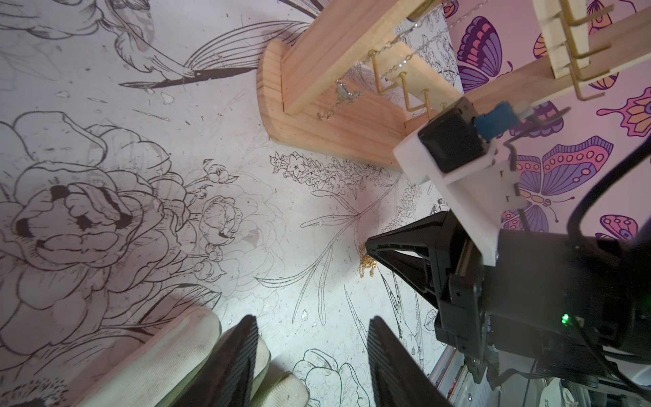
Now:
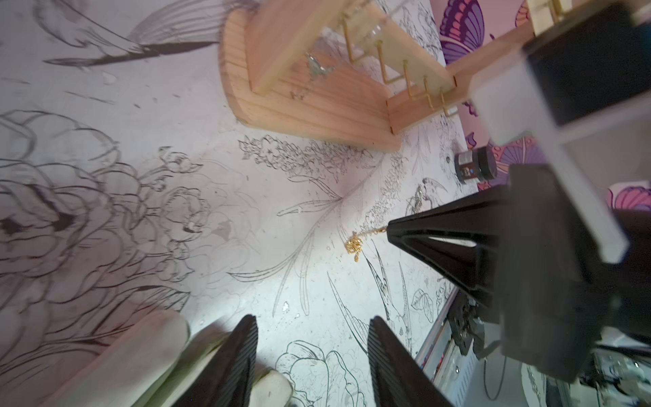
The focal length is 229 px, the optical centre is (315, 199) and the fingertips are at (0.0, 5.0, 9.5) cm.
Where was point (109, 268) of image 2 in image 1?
[156, 265]
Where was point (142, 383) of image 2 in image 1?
[179, 372]
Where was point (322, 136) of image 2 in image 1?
[343, 155]
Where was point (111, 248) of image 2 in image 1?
[159, 247]
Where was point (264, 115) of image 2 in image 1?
[293, 134]
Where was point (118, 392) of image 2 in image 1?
[159, 379]
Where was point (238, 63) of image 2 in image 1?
[274, 87]
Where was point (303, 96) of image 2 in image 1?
[328, 117]
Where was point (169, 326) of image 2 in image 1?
[204, 321]
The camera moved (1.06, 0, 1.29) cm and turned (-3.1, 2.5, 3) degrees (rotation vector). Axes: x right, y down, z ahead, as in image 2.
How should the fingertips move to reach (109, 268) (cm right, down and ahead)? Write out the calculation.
Match in image 1: (156, 265)
Lens distortion: small
With the camera's turn undone = (156, 265) rotated by (3.1, -2.5, -3) degrees = (147, 262)
Shift in x = 147 - 109 = 38 px
Pixels from centre = 147 - 315 = -168 px
Depth = (focal length × move right - pixels from centre × move ahead) / shift = (229 × 1.06 - (-168) × 1.29) / 38 = (242.74 - (-216.72)) / 38 = 459.46 / 38 = 12.1 cm
Right of the camera ≈ -10.9 cm
Down from the camera ≈ 3.4 cm
From the fingertips = (right, down, depth) - fingertips = (-10.9, 3.4, 12.1) - (0.0, 5.0, 9.5) = (-10.9, -1.6, 2.6) cm
Would the fingertips close on that exact spot? no
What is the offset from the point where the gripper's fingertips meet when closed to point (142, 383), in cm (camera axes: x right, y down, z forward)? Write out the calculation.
Match in image 1: (179, 372)
Lens distortion: small
With the camera's turn undone = (179, 372) rotated by (3.1, -2.5, -3) degrees = (180, 364)
Shift in x = 180 - 142 = 38 px
Pixels from centre = 180 - 315 = -135 px
Depth = (focal length × move right - pixels from centre × move ahead) / shift = (229 × 1.06 - (-135) × 1.29) / 38 = (242.74 - (-174.15)) / 38 = 416.89 / 38 = 11.0 cm
Right of the camera ≈ -8.3 cm
Down from the camera ≈ 8.3 cm
From the fingertips = (right, down, depth) - fingertips = (-8.3, 8.3, 11.0) - (0.0, 5.0, 9.5) = (-8.3, 3.3, 1.5) cm
Would the fingertips close on that exact spot? no
